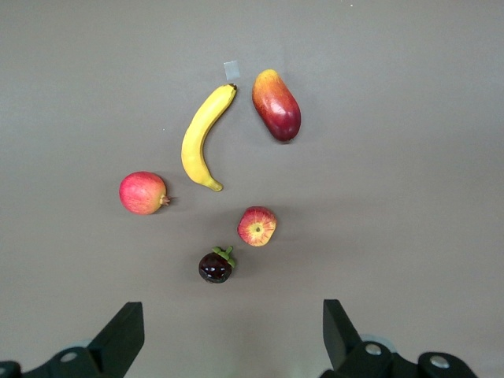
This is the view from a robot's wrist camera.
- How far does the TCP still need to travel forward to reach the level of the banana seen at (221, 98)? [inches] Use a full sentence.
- The banana seen at (221, 98) lies ahead of the gripper tips, along the gripper axis, by 14.5 in.
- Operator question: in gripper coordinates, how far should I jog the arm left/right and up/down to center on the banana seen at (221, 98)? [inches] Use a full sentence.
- Aligning the claw with the banana seen at (221, 98) in the gripper frame takes 1.8 in left and 7.5 in up.
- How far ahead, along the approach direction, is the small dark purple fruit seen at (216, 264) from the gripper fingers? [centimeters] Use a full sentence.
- In the gripper's forward direction, the gap from the tips to the small dark purple fruit seen at (216, 264) measures 38.3 cm.
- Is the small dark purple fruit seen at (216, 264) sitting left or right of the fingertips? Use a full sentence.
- To grasp the small dark purple fruit seen at (216, 264), the jaws have to slide left.
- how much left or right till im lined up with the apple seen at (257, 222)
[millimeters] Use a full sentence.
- Measured left/right from the fingertips, the apple seen at (257, 222) sits 16 mm right.
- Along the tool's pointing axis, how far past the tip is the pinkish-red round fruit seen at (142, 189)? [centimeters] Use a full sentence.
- The approach depth from the fingertips to the pinkish-red round fruit seen at (142, 189) is about 35.8 cm.
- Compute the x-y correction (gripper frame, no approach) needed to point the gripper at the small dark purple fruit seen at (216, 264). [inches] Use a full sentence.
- In the gripper's own frame, pointing the fingers straight at the small dark purple fruit seen at (216, 264) calls for a shift of 2.4 in left and 4.0 in down.
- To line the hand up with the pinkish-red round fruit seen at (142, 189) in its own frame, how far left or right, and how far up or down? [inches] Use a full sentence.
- To center the pinkish-red round fruit seen at (142, 189) on the tool axis, the gripper moves 7.1 in left and 1.4 in up.
